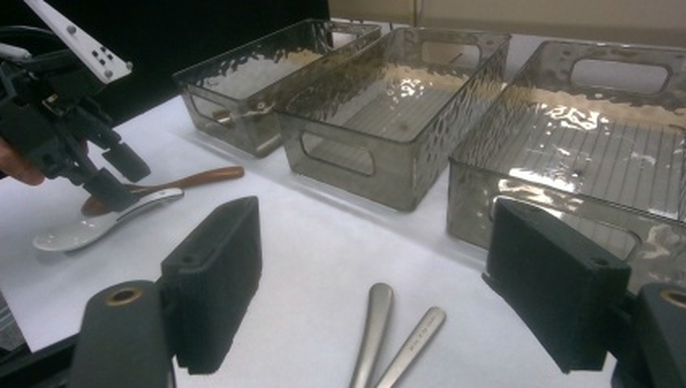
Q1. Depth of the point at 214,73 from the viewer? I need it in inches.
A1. 19.3 inches

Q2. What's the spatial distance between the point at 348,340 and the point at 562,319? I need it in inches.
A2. 7.2 inches

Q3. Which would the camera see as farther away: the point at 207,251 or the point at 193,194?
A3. the point at 193,194

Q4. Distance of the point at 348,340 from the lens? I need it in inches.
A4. 9.3 inches

